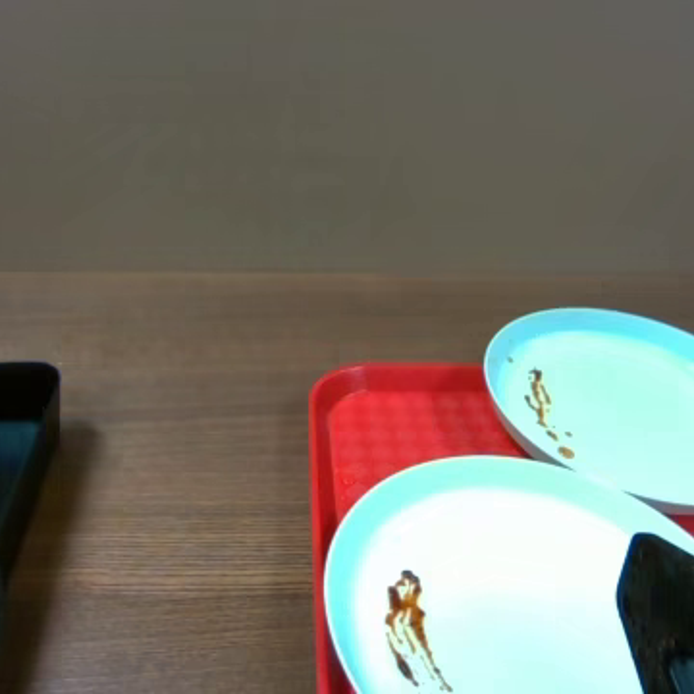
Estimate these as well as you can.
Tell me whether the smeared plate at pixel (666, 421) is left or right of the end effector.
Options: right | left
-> right
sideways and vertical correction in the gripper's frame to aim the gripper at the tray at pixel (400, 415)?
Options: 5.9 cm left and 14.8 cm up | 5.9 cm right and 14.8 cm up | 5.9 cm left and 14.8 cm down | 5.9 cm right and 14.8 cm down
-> 5.9 cm right and 14.8 cm down
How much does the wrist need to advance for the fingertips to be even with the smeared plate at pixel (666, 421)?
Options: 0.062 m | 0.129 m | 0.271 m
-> 0.271 m
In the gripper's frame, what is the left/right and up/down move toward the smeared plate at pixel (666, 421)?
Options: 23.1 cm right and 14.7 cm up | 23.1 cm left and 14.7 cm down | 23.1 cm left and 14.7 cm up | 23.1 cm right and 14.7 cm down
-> 23.1 cm right and 14.7 cm down
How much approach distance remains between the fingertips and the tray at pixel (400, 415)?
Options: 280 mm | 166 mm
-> 280 mm
